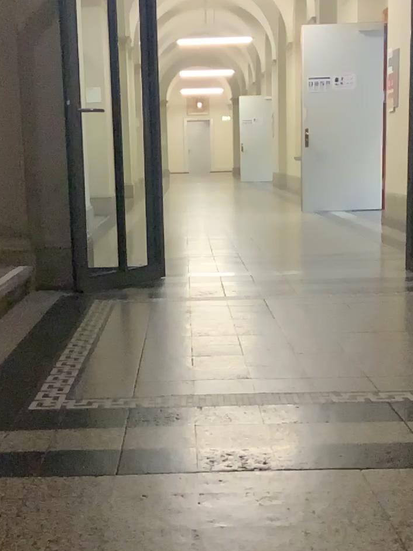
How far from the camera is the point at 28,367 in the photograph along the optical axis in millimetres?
3464

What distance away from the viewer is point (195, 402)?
2.95 meters

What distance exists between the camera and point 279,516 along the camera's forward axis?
2005mm

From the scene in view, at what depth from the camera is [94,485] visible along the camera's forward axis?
7.28 feet

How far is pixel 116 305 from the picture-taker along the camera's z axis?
15.8 ft

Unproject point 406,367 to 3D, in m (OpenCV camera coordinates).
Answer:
(0.72, 0.33, 3.36)

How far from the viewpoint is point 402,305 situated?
15.1ft

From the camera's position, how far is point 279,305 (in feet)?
15.2

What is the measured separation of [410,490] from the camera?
7.03 ft

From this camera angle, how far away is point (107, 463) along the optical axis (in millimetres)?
2374
